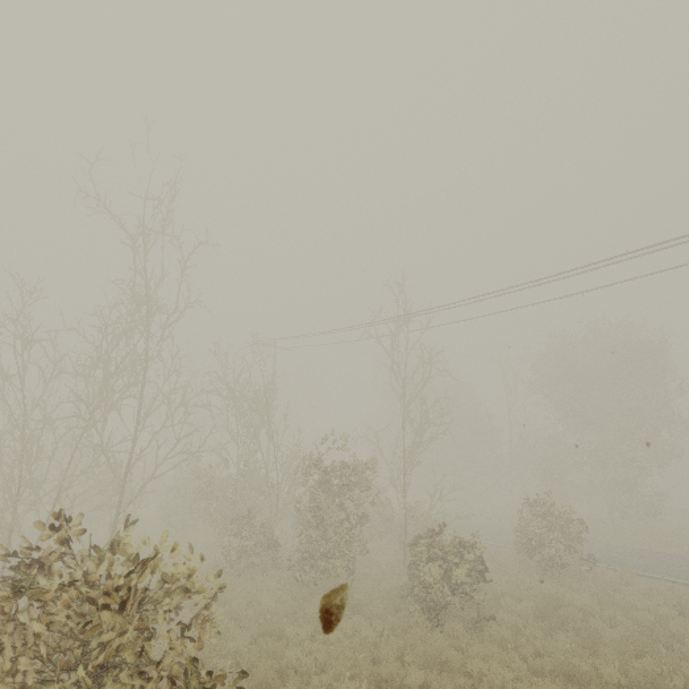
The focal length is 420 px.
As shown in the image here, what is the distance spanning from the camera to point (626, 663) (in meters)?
9.27

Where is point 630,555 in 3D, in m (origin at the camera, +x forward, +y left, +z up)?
(20.63, -14.45, -10.75)

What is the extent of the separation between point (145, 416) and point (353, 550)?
8.44 m

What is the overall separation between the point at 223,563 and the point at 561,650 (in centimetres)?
1211

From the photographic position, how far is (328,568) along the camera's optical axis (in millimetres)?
12772

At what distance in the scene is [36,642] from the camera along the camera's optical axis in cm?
445

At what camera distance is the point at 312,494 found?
1352cm

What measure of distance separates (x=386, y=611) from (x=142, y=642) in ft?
30.2

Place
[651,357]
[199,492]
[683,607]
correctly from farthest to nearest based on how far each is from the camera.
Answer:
[651,357], [199,492], [683,607]

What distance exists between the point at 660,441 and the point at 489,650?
1105 inches

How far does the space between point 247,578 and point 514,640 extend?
8.86 metres

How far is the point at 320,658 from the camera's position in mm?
8778

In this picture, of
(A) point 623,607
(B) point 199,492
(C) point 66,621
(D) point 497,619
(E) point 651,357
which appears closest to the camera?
(C) point 66,621

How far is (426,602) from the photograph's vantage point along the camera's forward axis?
12.2 meters

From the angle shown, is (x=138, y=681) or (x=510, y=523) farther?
(x=510, y=523)

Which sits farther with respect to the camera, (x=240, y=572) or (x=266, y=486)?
(x=266, y=486)

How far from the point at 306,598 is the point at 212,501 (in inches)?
280

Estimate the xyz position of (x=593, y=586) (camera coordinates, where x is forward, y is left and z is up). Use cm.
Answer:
(1535, -939, -921)

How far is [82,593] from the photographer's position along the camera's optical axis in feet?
12.5

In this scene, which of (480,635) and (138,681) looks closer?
(138,681)
